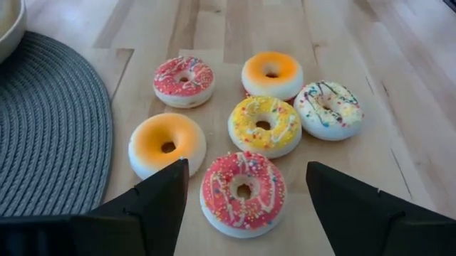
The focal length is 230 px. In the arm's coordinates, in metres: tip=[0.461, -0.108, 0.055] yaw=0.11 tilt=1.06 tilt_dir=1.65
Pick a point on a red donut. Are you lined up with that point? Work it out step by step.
Red donut: pixel (243, 217)
Where the gripper would land if lowered straight down: (246, 194)
Error right in the picture ≈ -0.003 m
Error up in the picture ≈ -0.014 m
Picture right, in the arm's axes = (cos(yaw), sin(yaw)) = (cos(0.11), sin(0.11)) = (0.994, 0.110)
Picture up, in the arm's axes = (-sin(yaw), cos(yaw)) = (-0.110, 0.994)
Move = error right * picture right + error up * picture up = -0.003 * (0.994, 0.110) + (-0.014) * (-0.110, 0.994) = (-0.001, -0.014) m
Goal = tip + move = (0.461, -0.108) + (-0.001, -0.014) = (0.460, -0.122) m
Length of the move = sqrt((-0.001)^2 + (-0.014)^2) = 0.014 m
Lined up (within 0.02 m)? 0.014 < 0.02, so yes
